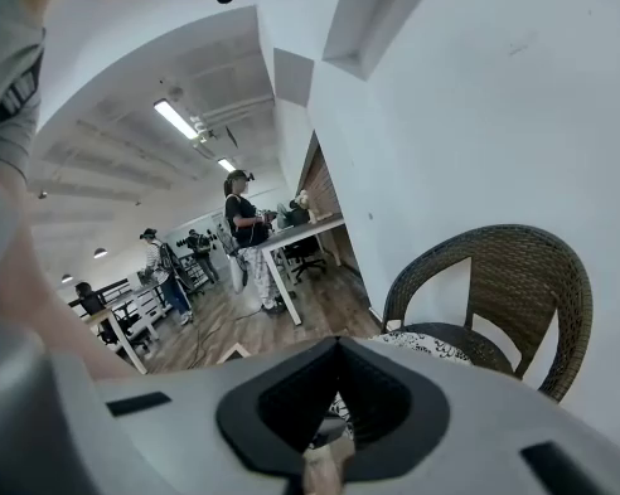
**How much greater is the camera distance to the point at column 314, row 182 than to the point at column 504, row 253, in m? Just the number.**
2.22

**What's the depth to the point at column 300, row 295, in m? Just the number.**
2.17

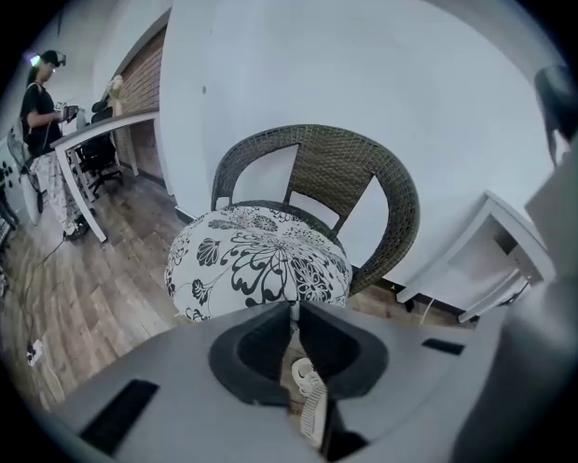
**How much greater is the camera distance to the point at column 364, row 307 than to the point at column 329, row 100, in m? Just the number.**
0.30

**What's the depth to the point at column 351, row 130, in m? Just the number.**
0.40

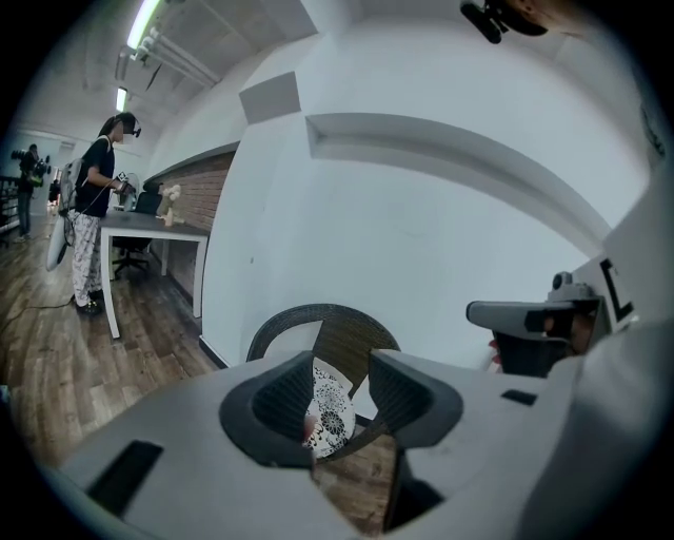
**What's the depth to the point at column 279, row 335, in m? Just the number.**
0.72

